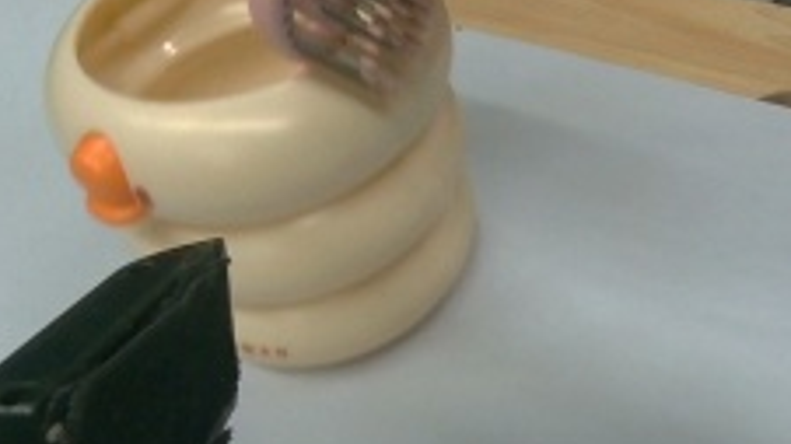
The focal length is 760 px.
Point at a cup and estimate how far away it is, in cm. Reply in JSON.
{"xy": [264, 190], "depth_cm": 16.9}
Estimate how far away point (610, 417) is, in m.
0.21
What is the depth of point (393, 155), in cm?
18.5
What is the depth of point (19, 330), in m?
0.25
